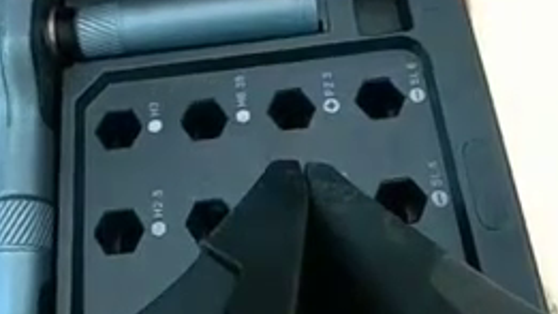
Operator: From this vantage point, how far off is pixel (552, 150) (centimeters)? Spell it out.
Robot: Thirteen centimetres
Operator: Which of pixel (368, 291) or pixel (82, 129) is the shorter distance from the camera?
Robot: Pixel (368, 291)
Operator: dist pixel (396, 75) to pixel (535, 48) (centimeters)? Spell it out.
Robot: Three centimetres
Operator: how far away is pixel (396, 75) from the camera in this shot
In centimeters, please. Spell it out.
Robot: Thirteen centimetres
Operator: Depth order question: does pixel (439, 171) come after pixel (535, 48) going away from the camera? Reply YES or NO.
Robot: NO
Operator: Can you tell how far pixel (225, 77) is from the camera (centimeters)? Spell it out.
Robot: Thirteen centimetres
Operator: How much is the distance from pixel (368, 291) to pixel (552, 150) (centimeters)? Spell it out.
Robot: Eight centimetres
